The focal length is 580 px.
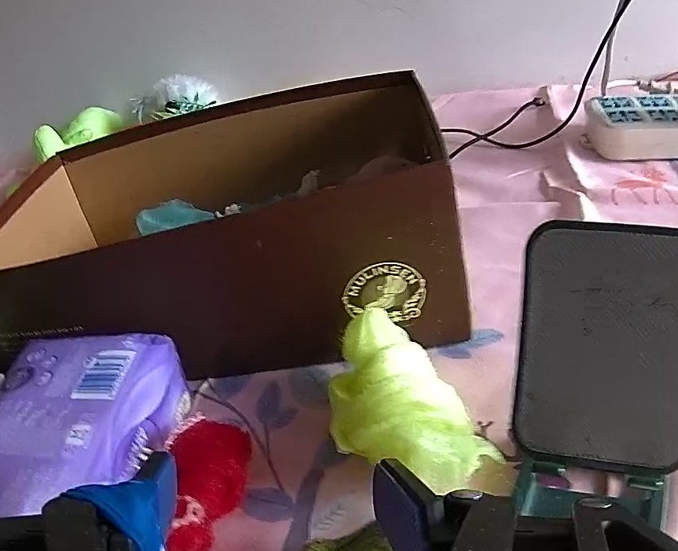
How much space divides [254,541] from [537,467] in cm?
13.6

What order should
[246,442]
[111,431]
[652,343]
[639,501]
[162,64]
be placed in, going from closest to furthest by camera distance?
[652,343] < [639,501] < [111,431] < [246,442] < [162,64]

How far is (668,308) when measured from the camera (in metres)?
0.179

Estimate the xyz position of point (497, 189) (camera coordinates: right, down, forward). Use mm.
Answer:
(136, -74, 486)

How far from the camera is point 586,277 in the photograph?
19.3 centimetres

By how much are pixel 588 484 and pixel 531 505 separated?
32 mm

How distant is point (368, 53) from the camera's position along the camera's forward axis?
709mm

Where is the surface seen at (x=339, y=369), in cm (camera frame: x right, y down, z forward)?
(0.1, 5.5, 33.9)

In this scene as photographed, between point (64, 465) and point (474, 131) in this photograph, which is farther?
point (474, 131)

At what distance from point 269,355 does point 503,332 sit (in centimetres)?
14.0

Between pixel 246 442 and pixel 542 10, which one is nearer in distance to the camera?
pixel 246 442

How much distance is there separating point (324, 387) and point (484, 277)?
13.7 centimetres

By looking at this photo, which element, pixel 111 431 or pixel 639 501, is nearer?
pixel 639 501

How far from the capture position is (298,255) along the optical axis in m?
0.296

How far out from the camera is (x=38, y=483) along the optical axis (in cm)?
21.6

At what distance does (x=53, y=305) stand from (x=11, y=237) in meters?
0.135

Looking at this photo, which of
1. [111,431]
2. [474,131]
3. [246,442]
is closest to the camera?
[111,431]

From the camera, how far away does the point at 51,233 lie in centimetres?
46.1

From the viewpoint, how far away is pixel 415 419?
0.793 feet

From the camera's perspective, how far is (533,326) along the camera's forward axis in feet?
0.658

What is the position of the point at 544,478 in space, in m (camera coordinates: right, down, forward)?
(0.096, 0.091, 0.247)

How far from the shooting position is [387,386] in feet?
0.836

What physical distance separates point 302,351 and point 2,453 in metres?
0.176
